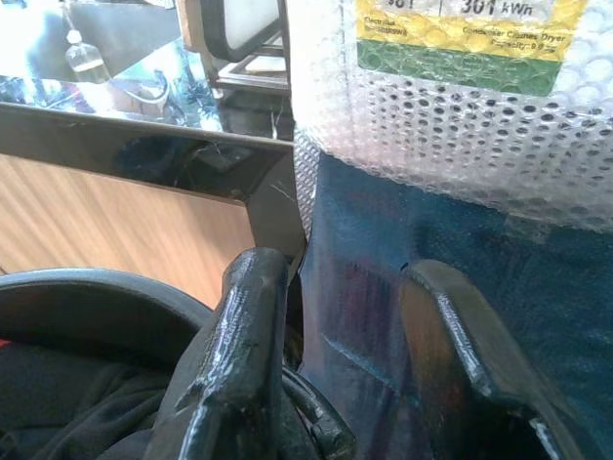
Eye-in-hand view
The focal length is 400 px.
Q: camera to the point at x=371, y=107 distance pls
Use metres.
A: 0.199 metres
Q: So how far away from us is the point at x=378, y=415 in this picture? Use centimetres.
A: 38.7 centimetres
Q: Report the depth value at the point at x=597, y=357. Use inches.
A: 9.3 inches
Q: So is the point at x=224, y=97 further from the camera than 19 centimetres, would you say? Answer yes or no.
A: yes
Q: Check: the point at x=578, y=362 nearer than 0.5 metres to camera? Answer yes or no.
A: yes
